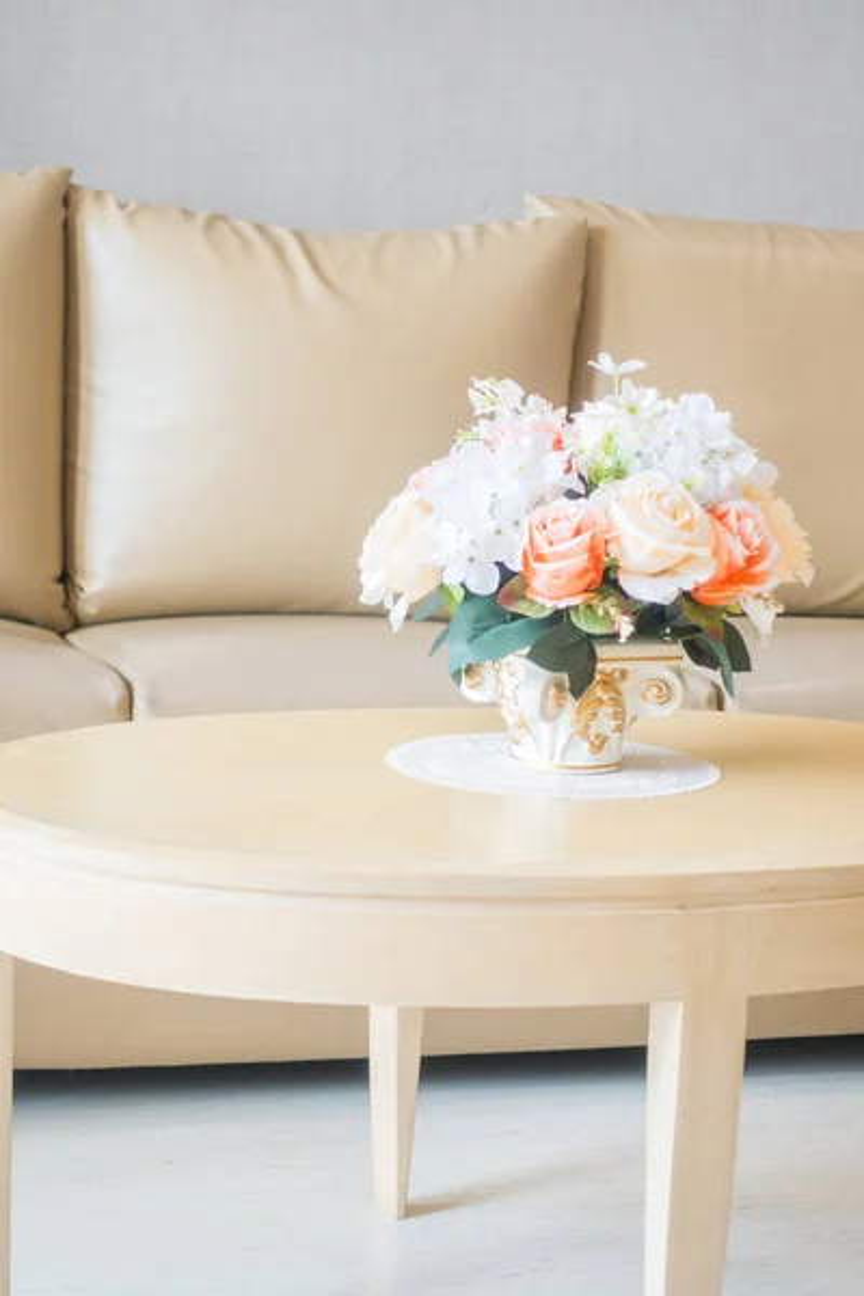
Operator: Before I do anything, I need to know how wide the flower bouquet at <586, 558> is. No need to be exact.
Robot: ~0.3 m.
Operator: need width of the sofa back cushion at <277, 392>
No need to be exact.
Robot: ~0.5 m.
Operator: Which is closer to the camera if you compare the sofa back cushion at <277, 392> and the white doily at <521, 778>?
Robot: The white doily.
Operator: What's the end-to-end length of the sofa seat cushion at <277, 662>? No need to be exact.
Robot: ~0.7 m.
